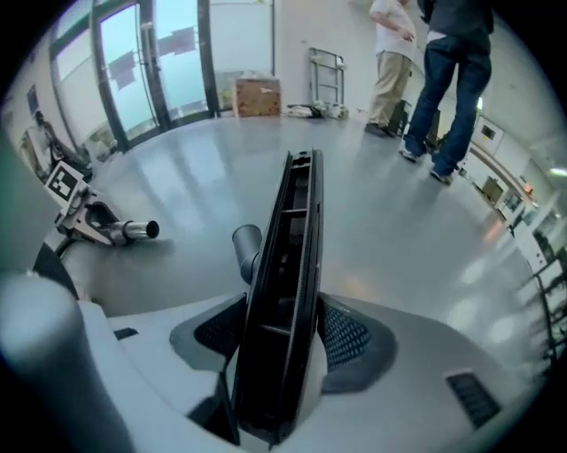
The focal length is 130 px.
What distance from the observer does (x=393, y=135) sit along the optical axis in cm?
108.9

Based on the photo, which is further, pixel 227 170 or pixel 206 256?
pixel 227 170

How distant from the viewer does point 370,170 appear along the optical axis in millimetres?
361

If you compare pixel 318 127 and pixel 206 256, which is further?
pixel 318 127

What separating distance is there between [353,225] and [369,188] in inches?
6.07

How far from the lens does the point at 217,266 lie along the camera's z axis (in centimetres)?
16.1

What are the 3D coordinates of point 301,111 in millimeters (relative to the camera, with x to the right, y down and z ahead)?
(214, -1355, 1254)

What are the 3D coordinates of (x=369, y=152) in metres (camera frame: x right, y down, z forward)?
(0.396, -0.351, 0.504)

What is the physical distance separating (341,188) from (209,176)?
0.321 metres

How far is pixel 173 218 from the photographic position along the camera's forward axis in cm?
21.3

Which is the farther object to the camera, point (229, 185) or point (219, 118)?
point (219, 118)

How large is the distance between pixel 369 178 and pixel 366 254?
0.851ft

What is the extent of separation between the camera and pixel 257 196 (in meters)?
0.250

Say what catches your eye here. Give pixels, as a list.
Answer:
- nozzle (293, 238)

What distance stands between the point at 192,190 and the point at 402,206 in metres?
0.483

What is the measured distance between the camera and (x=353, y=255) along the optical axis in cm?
17.4

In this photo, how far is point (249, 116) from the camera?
1.413 meters

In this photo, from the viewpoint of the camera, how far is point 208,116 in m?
1.526
